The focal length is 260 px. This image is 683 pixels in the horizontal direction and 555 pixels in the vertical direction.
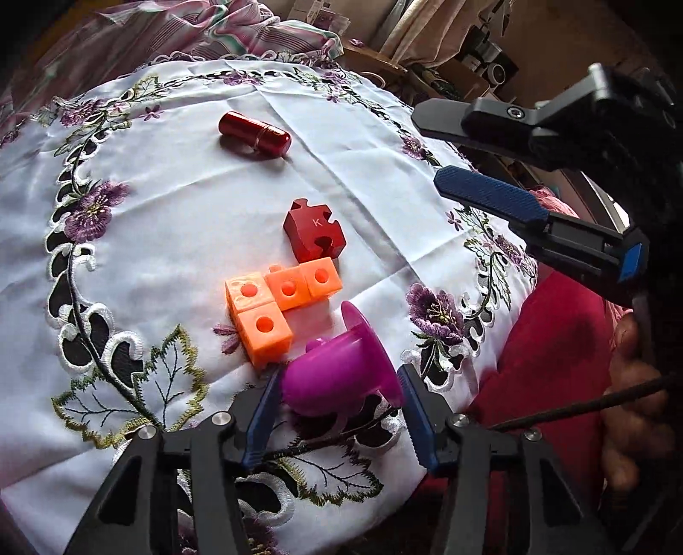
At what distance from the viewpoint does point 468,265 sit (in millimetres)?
246

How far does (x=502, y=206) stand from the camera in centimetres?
10.1

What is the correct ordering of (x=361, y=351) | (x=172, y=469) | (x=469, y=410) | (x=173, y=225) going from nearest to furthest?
(x=172, y=469) → (x=361, y=351) → (x=173, y=225) → (x=469, y=410)

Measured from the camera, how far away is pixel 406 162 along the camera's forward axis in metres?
0.298

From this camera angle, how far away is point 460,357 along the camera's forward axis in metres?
0.182

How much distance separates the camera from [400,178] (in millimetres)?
271

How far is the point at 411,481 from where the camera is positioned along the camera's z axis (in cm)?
12.9

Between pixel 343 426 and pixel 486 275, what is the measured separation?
0.226m

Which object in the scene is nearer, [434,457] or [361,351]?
[434,457]

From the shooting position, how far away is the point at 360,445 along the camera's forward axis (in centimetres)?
12.6

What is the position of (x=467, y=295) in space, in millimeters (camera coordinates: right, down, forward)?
(117, -3, 220)

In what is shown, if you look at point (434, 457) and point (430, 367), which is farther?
point (430, 367)

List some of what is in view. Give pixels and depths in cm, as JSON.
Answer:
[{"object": "white embroidered tablecloth", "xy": [179, 222], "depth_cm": 14.2}, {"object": "purple flanged cup", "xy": [337, 372], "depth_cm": 10.5}, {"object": "red cloth", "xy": [555, 342], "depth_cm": 14.3}, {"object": "glossy red capsule", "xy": [255, 133], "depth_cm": 18.6}]

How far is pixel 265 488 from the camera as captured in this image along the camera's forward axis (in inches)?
3.81

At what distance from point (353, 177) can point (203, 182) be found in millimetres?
138

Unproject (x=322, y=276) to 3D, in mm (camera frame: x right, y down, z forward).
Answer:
(-9, -12, 144)

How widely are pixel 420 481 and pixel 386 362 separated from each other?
10.3 centimetres

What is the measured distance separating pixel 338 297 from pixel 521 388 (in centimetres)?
14.2
